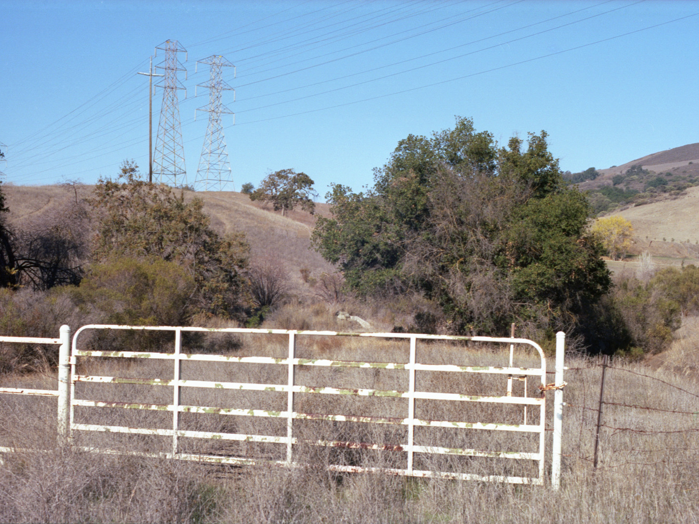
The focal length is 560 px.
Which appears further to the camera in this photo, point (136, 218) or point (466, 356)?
point (136, 218)

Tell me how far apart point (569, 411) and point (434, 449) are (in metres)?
4.12

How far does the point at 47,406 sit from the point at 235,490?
10.4 feet

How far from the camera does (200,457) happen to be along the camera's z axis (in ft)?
17.6

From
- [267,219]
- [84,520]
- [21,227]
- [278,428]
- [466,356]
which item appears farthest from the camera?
[267,219]

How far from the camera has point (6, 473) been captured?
4983 millimetres

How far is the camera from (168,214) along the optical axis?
23.2m

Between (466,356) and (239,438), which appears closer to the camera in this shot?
(239,438)

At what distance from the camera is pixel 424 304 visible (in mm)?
21913

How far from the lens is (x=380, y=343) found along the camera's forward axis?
1886cm

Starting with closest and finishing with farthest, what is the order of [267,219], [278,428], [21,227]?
[278,428], [21,227], [267,219]

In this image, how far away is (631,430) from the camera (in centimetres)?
572

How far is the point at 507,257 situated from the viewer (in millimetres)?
19300

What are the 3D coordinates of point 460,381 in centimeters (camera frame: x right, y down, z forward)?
(184, 199, 939)

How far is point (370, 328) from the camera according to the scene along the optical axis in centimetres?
2511

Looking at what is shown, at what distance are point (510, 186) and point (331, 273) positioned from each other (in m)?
17.6

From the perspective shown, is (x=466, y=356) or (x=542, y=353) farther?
(x=466, y=356)

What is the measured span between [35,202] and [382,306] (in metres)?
40.1

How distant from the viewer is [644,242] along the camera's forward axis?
247 feet

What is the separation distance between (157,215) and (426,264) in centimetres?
1116

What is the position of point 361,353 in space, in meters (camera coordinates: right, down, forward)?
(0.32, 2.57, 15.88)

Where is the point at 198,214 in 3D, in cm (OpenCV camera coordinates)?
(-635, -199, 2367)

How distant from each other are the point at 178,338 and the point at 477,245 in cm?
1510
